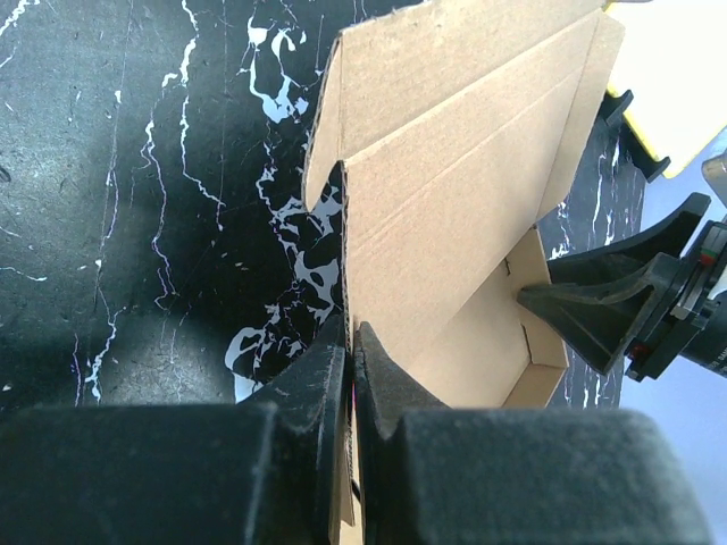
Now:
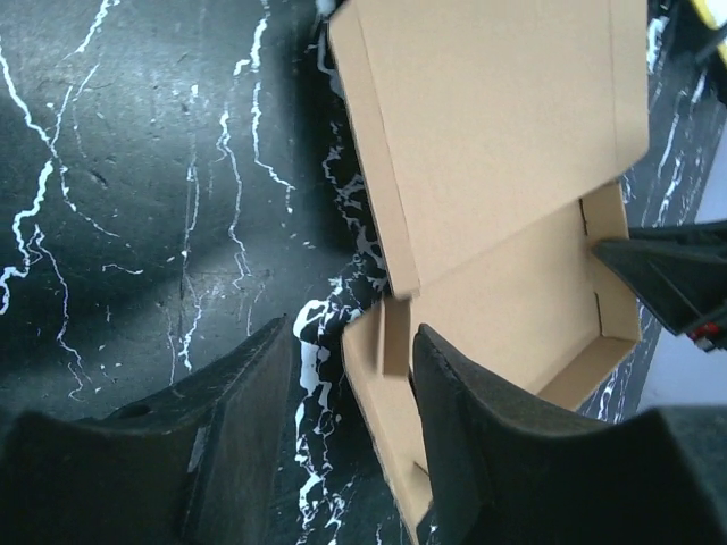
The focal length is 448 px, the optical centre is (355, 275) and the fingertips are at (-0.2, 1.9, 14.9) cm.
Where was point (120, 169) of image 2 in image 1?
[28, 165]
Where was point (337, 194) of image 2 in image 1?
[272, 216]
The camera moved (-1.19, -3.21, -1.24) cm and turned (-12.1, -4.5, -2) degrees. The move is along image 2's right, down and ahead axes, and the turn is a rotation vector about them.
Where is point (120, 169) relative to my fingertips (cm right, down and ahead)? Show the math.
Same point in image 1: (28, 165)
Lens distortion: small
Corrected for the turn = (28, 165) rotated by (12.1, 4.5, 2) degrees = (62, 55)
Shift in y = 55 - 169 = -114 px
Pixels from centre = 55 - 275 = -220 px
Depth = (focal length · move down - pixels from centre · move ahead) / shift = (448 · (-3.21) - (-220) · (-1.24)) / (-114) = (-1438.08 - 272.8) / (-114) = -1710.88 / (-114) = 15.0 cm
Right of the camera = (x - centre x) · depth / focal length = (120 - 355) · 15.0 / 448 = -7.9 cm
Down from the camera = (y - centre y) · depth / focal length = (169 - 275) · 15.0 / 448 = -3.5 cm
Offset = (right, down, depth) - fingertips = (-7.9, -3.5, 15.0) - (-0.2, 1.9, 14.9) = (-7.7, -5.4, 0.1) cm
If I closed now, would that point be between the fingertips? no
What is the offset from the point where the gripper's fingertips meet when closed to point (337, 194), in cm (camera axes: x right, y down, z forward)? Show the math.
Same point in image 1: (272, 216)
Lens distortion: small
Corrected for the turn = (272, 216) rotated by (12.1, 4.5, 2) degrees = (309, 114)
Shift in y = 114 - 194 = -80 px
Pixels from centre = 114 - 275 = -161 px
Depth = (focal length · move down - pixels from centre · move ahead) / shift = (448 · (-3.21) - (-161) · (-1.24)) / (-80) = (-1438.08 - 199.64) / (-80) = -1637.72 / (-80) = 20.5 cm
Right of the camera = (x - centre x) · depth / focal length = (337 - 355) · 20.5 / 448 = -0.8 cm
Down from the camera = (y - centre y) · depth / focal length = (194 - 275) · 20.5 / 448 = -3.7 cm
Offset = (right, down, depth) - fingertips = (-0.8, -3.7, 20.5) - (-0.2, 1.9, 14.9) = (-0.6, -5.6, 5.6) cm
If I closed now, would that point be between the fingertips? no
